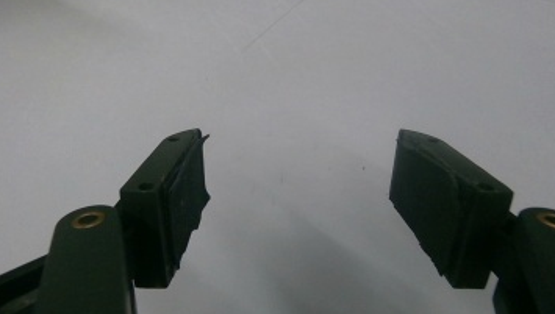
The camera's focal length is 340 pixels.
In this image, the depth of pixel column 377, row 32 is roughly 20.3 cm.
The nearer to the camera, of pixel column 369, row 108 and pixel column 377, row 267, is pixel column 377, row 267.
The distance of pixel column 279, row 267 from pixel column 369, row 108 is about 8.9 cm.
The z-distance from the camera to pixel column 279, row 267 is 12.4 cm.
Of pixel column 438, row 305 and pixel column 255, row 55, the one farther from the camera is pixel column 255, row 55.
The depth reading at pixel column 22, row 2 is 26.4 cm.
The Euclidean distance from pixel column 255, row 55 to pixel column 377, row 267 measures 13.5 cm.
